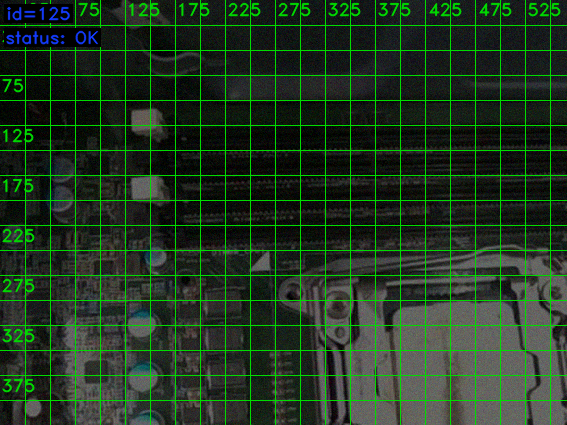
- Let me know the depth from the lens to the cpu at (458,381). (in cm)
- 16.9 centimetres
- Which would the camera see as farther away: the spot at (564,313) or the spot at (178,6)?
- The spot at (564,313)
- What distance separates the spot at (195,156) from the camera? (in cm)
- 18.7 centimetres
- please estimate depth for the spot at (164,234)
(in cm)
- 16.7 centimetres
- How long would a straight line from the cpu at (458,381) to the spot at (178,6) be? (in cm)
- 13.1 centimetres
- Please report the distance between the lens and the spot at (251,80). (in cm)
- 19.2 centimetres
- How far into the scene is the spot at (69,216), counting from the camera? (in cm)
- 17.8 centimetres
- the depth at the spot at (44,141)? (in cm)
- 18.8 centimetres
